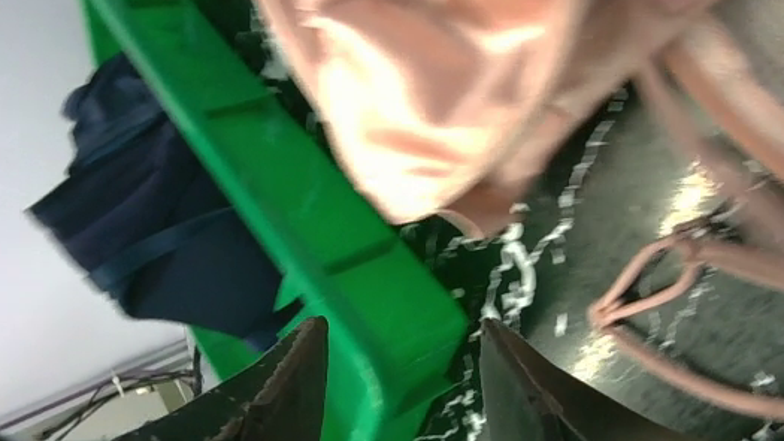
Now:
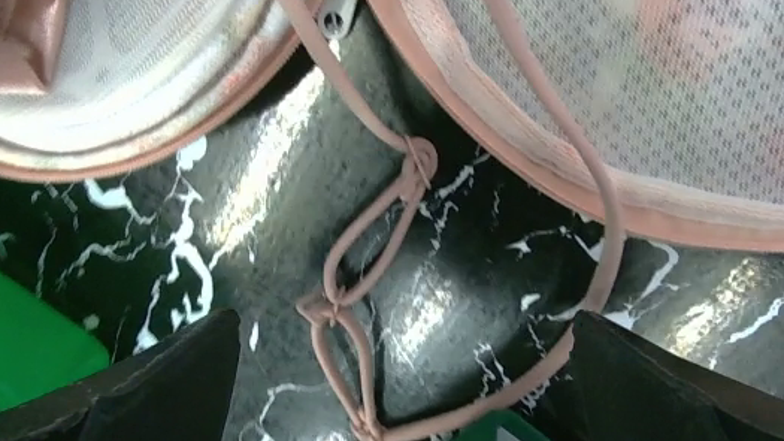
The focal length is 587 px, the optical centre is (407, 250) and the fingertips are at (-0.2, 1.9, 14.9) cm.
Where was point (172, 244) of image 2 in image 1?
[502, 242]
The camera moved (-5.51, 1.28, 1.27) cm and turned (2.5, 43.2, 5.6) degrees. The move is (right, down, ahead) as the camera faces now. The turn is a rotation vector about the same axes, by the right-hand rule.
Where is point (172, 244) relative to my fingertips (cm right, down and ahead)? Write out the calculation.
Same point in image 1: (502, 242)
Lens distortion: small
With the camera's turn undone = (502, 242) rotated by (-2.5, -43.2, -5.6) degrees = (12, 284)
Shift in x = 12 - 172 = -160 px
Pixels from centre = 12 - 407 = -395 px
Depth = (focal length * move right - pixels from centre * move ahead) / shift = (587 * (-5.51) - (-395) * 1.27) / (-160) = (-3234.37 - (-501.65)) / (-160) = -2732.72 / (-160) = 17.1 cm
Right of the camera = (x - centre x) * depth / focal length = (172 - 407) * 17.1 / 587 = -6.8 cm
Down from the camera = (y - centre y) * depth / focal length = (244 - 250) * 17.1 / 587 = -0.2 cm
Offset = (right, down, depth) - fingertips = (-6.8, -0.2, 17.1) - (-0.2, 1.9, 14.9) = (-6.6, -2.1, 2.2) cm
Between the fingers? no
